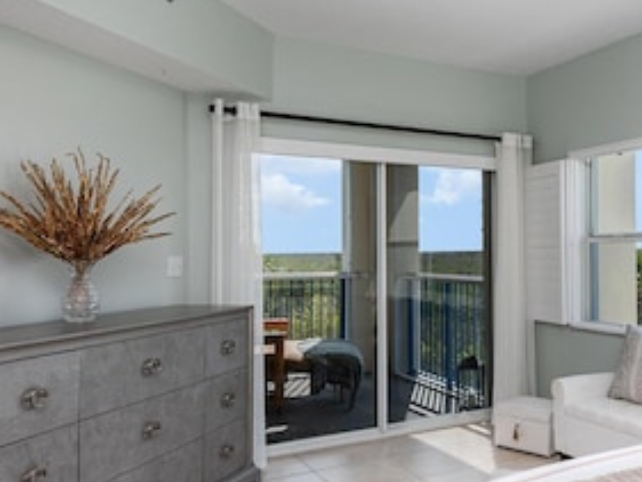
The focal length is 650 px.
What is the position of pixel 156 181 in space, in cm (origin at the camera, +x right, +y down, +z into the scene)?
(-86, -33, 383)

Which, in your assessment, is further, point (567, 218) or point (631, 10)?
point (567, 218)

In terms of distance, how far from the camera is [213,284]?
4.03 m

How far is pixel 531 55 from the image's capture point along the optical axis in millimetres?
4359

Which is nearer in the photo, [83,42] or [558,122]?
[83,42]

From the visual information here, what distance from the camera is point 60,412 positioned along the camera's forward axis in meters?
2.52

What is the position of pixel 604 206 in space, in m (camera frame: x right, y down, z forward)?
(2.01, -0.24, 4.31)

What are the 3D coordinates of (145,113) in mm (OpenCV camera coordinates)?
(-902, -690, 3766)

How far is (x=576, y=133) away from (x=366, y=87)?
1.51 metres

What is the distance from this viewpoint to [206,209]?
13.5 ft

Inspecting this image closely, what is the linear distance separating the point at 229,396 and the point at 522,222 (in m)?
2.51

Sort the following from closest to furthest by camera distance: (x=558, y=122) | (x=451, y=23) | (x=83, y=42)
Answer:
1. (x=83, y=42)
2. (x=451, y=23)
3. (x=558, y=122)

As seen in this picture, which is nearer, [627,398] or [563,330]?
[627,398]

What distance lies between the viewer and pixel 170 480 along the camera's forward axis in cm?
301

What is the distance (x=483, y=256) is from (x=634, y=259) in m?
1.19

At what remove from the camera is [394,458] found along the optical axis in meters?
4.08

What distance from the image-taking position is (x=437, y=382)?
479 centimetres

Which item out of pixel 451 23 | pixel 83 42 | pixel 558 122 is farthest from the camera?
pixel 558 122

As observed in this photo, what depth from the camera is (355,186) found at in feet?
14.8

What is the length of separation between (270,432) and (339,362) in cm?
63

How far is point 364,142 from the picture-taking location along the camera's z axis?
4.45 m

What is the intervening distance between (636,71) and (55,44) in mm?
3197

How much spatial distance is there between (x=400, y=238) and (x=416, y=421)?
1.33 meters
